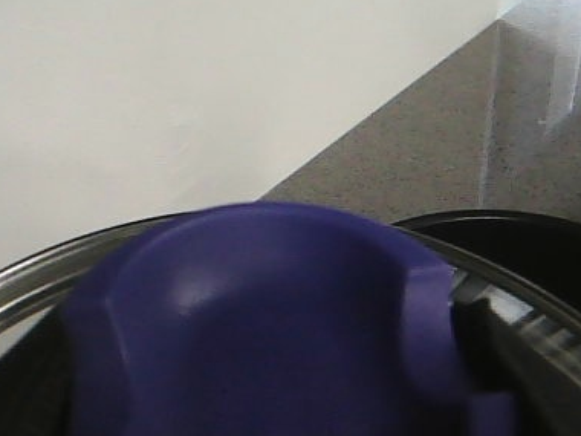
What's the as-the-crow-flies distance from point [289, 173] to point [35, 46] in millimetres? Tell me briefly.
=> Roughly 271 mm.
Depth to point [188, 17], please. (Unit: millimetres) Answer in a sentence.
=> It's about 450 mm away.
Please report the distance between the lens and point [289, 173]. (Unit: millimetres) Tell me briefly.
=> 606 mm or so.
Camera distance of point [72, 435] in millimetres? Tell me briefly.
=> Roughly 90 mm from the viewpoint.
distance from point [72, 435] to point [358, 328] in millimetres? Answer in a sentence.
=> I get 39 mm.
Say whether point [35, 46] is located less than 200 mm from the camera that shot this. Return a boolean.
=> false
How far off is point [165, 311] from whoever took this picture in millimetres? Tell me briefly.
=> Around 105 mm.
